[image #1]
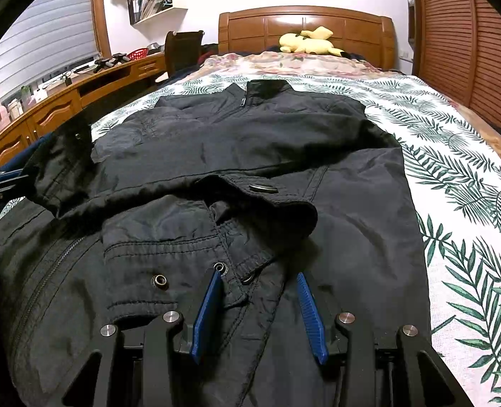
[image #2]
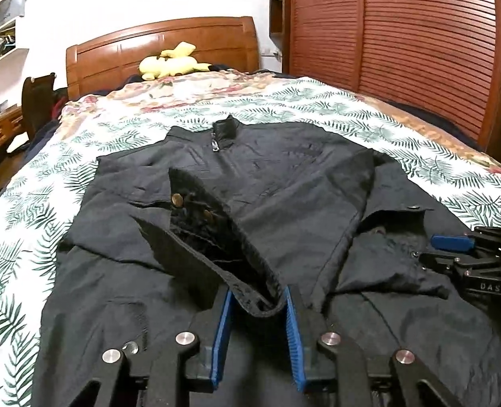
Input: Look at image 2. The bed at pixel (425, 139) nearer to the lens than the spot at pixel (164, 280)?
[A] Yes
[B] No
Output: [B]
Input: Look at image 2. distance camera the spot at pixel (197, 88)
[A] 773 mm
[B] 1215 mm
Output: [B]
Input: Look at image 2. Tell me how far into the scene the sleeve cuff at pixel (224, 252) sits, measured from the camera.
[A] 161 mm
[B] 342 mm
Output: [A]
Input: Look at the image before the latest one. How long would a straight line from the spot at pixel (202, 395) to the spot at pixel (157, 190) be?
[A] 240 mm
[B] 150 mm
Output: [B]
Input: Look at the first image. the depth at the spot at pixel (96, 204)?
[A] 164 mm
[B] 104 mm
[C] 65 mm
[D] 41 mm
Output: [A]
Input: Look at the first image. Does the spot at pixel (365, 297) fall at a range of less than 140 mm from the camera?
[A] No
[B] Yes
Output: [B]
